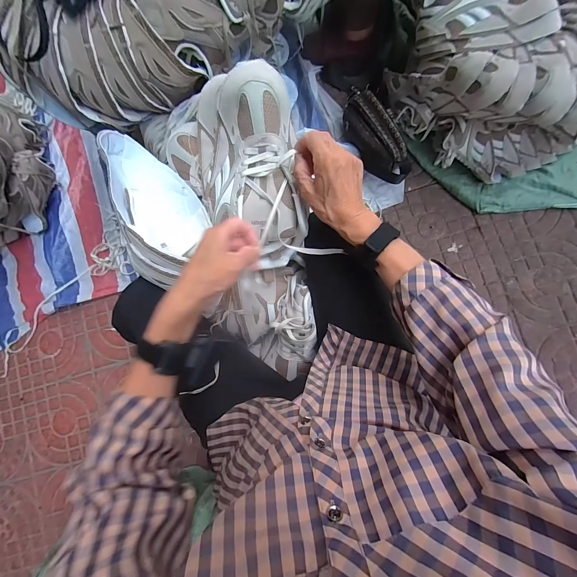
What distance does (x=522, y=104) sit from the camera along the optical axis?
0.512m

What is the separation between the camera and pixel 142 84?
0.447m

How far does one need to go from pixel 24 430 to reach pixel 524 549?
121.3cm

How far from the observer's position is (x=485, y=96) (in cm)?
53.6

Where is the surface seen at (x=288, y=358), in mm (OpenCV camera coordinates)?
(0, 128, 491)

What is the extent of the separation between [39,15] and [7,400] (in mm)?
1022

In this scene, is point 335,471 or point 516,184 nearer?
point 335,471

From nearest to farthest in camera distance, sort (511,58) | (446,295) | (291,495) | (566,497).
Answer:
(566,497) → (291,495) → (446,295) → (511,58)

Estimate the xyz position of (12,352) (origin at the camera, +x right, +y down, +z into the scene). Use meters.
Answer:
(-0.884, 0.204, 0.865)

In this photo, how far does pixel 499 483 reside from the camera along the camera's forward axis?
169mm

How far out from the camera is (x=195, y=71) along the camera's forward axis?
1.410 feet

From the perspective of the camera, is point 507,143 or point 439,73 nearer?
point 439,73

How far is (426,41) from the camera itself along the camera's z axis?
0.585m

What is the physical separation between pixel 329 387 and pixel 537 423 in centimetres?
21.2

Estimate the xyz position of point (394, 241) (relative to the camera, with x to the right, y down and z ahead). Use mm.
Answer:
(123, -55, 315)

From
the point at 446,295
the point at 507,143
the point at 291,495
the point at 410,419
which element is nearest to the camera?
the point at 291,495

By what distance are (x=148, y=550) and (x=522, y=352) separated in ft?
1.192

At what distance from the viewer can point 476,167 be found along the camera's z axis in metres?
0.734

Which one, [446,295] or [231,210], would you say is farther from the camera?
[231,210]

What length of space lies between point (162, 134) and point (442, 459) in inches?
25.00

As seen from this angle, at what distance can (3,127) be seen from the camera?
30.81 inches

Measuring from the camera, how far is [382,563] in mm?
167

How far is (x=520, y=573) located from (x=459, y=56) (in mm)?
787
